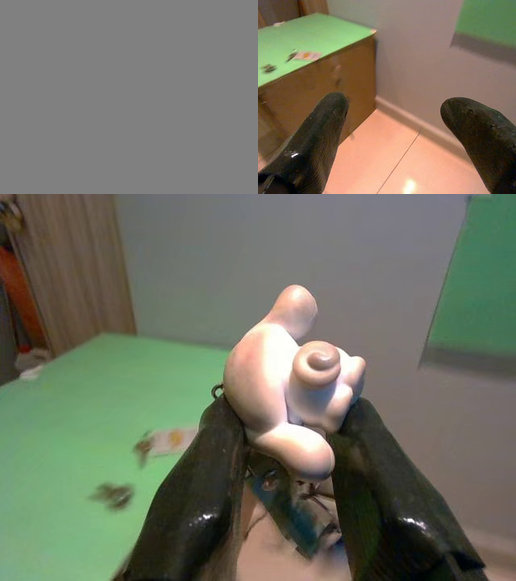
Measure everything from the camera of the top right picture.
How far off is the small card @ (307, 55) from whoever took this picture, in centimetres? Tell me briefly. Along the camera's viewing axis, the small card @ (307, 55) is 53.1 cm out.
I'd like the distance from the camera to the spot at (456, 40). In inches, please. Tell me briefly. From the lens, the spot at (456, 40) is about 20.6 in away.
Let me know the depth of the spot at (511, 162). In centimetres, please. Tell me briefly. The distance between the lens and the spot at (511, 162) is 5.8 cm.
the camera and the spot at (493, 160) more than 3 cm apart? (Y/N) Y
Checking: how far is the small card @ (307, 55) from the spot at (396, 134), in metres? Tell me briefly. Measured point to point, the small card @ (307, 55) and the spot at (396, 134) are 0.603 m apart.
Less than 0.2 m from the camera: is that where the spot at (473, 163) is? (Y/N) Y
